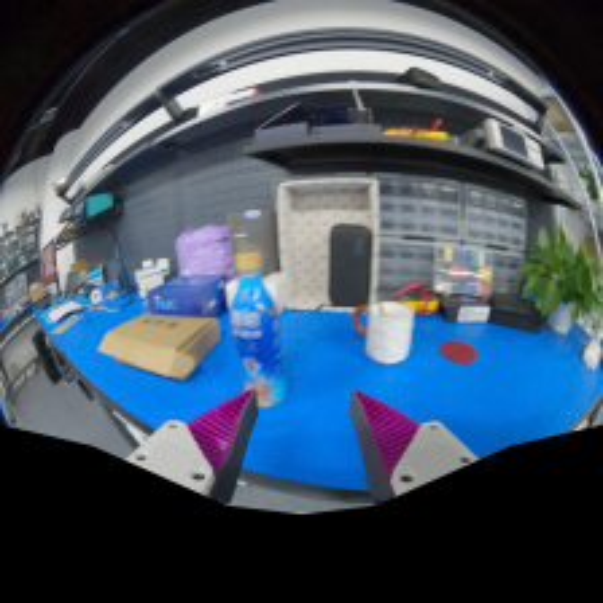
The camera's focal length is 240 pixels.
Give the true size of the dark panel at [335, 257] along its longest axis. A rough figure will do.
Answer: 20 centimeters
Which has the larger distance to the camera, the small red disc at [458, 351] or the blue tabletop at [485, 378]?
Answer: the small red disc
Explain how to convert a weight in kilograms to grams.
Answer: Multiply the number of kilograms by 1,000 to get grams.
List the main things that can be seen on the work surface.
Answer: There is a bottle, a mug, a brown cardboard box, a blue box, a red disc, a purple bundle and a leafy green plant.
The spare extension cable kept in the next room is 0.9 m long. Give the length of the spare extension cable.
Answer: 0.9 m
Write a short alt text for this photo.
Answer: A two-fingered gripper faces a blue workbench with various items on it in a workshop.
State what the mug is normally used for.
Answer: Holding drinks
